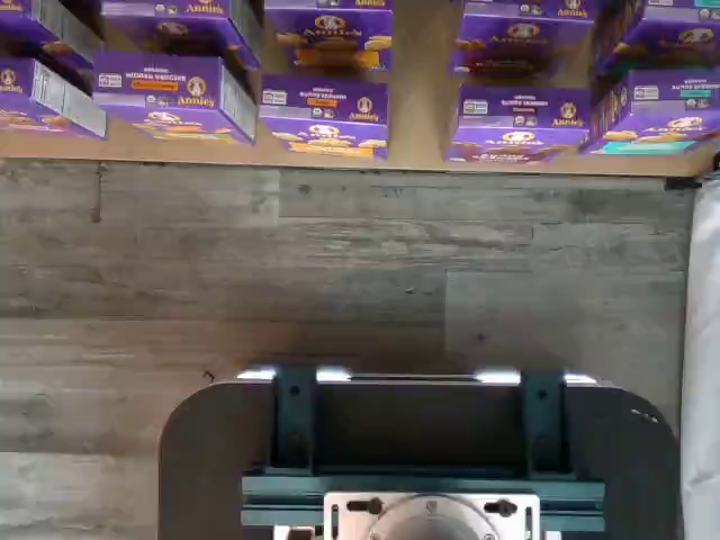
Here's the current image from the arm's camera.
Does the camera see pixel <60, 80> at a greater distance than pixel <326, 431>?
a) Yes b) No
a)
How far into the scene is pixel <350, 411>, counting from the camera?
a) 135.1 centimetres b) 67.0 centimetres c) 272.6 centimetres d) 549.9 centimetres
b)
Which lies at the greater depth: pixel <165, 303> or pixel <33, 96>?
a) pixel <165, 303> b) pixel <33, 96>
a)
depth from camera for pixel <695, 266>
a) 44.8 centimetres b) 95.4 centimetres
b)
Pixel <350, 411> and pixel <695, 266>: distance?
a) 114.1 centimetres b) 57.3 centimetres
b)
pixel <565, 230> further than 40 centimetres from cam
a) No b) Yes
b)
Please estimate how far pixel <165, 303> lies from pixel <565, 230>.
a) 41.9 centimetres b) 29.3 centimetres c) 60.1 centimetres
c)
